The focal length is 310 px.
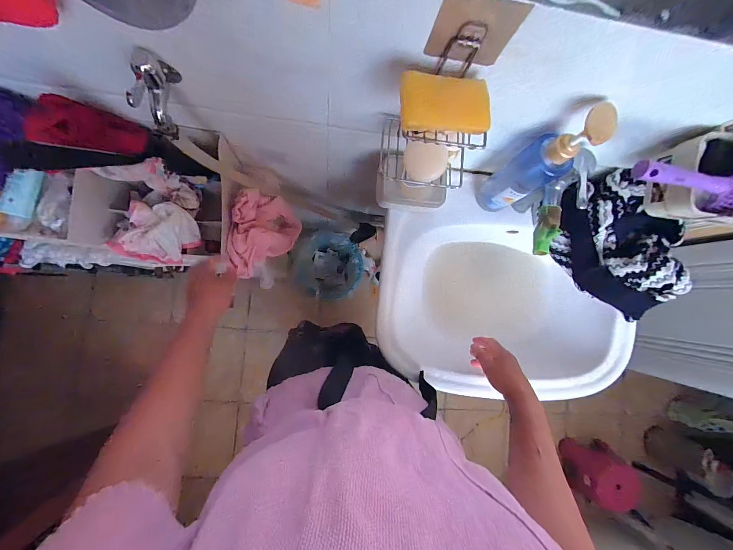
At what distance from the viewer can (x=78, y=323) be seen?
135.2cm

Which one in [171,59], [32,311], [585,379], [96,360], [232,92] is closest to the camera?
[171,59]

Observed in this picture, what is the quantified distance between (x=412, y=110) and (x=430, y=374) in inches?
18.81

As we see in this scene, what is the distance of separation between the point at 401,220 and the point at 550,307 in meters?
0.41

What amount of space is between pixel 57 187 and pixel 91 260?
18.9 cm

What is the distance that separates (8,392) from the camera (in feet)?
4.17

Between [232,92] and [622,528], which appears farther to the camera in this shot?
[622,528]

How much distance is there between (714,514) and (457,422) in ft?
3.86

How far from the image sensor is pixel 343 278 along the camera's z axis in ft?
4.17

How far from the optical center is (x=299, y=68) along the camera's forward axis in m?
0.44

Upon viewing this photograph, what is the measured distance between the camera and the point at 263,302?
1339mm

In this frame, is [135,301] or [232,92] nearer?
[232,92]

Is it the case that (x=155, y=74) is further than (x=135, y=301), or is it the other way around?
(x=135, y=301)

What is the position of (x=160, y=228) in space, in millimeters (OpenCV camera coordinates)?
(-376, -85, 562)

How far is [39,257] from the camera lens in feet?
2.11

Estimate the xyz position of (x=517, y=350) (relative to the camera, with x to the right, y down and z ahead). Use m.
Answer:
(0.370, 0.184, 0.752)

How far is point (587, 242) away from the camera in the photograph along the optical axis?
611 mm

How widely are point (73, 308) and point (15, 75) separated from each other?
120.4 centimetres

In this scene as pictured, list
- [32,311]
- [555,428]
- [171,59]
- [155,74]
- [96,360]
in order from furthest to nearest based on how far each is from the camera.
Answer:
[555,428], [96,360], [32,311], [171,59], [155,74]

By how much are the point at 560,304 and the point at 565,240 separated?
0.15 meters

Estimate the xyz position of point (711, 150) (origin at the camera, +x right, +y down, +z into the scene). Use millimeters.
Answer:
(490, -177, 436)

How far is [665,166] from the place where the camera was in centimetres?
45.5

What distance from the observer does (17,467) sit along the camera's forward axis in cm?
129.3
